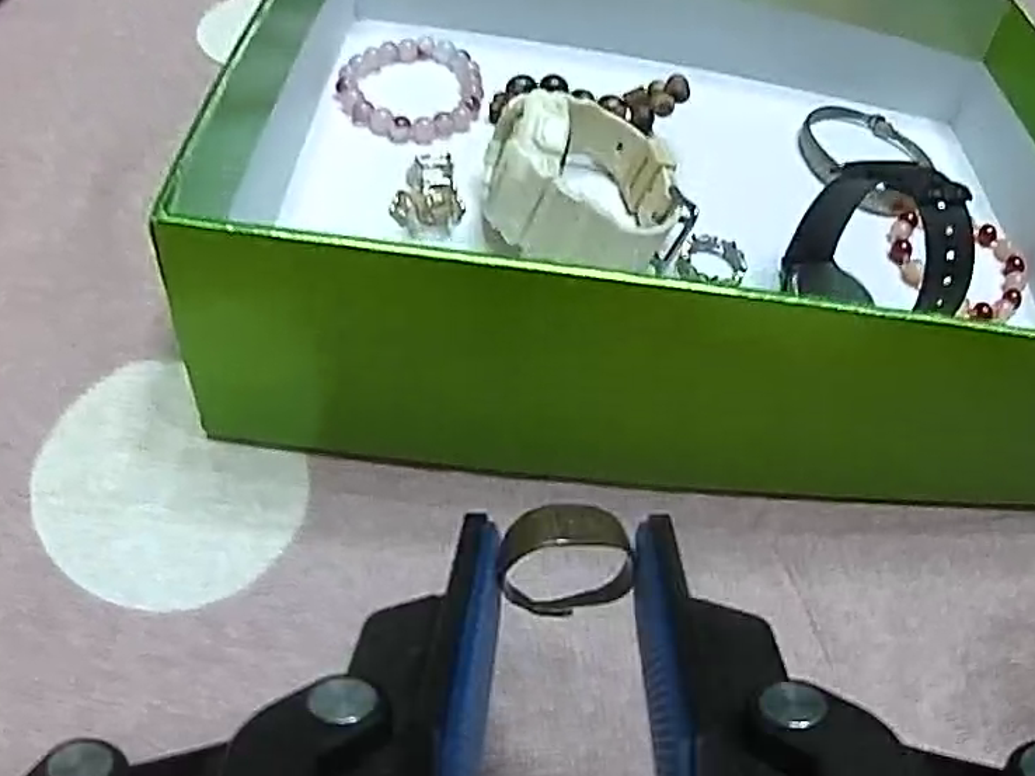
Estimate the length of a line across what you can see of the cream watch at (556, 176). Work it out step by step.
Physical size ≈ 6.2 cm
Opposite edges: (486, 164), (688, 200)
Size in the image = √((688 − 486)² + (200 − 164)²) = 205 px
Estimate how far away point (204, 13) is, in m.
0.323
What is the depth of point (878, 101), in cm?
35.5
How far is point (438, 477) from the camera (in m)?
0.206
